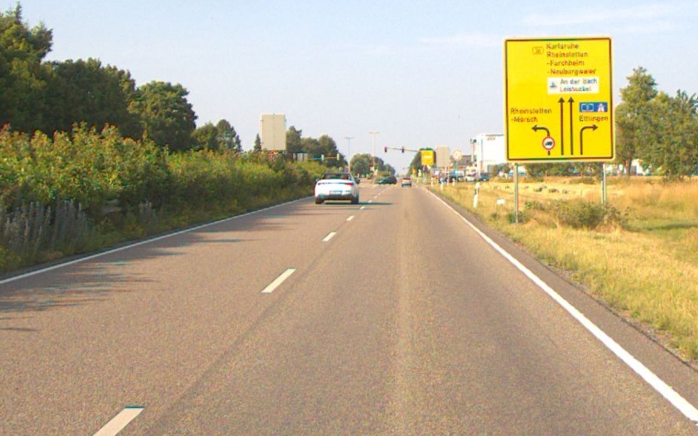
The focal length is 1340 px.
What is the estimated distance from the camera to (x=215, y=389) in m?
9.38

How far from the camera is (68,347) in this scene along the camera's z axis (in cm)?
1161

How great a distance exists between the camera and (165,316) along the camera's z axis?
14.0 metres

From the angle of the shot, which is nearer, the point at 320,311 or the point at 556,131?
the point at 320,311

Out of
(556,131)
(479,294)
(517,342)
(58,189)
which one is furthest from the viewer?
(556,131)

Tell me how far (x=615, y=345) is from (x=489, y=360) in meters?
1.58

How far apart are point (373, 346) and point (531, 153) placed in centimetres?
2526

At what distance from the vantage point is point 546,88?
119ft

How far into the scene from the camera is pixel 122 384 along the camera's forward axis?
957 cm

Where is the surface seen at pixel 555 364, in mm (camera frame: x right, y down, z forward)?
(1653, 1116, 10651)

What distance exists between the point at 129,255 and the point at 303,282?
21.6 ft

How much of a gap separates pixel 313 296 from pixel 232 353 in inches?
191

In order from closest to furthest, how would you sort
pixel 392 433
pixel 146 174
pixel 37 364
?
pixel 392 433, pixel 37 364, pixel 146 174

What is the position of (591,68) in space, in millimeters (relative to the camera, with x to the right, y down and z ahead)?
(6641, -3905, 36116)

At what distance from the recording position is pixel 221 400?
888cm

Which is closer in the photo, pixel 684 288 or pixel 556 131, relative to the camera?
pixel 684 288

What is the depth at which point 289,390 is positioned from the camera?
31.2 feet

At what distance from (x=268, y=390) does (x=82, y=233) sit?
14.6 m

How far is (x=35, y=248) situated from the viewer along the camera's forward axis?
2122 cm

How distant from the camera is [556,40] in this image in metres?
36.1

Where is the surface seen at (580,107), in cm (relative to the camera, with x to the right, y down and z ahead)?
(634, -287, 3616)

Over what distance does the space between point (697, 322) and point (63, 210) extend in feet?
44.7

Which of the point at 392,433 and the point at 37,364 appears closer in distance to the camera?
the point at 392,433
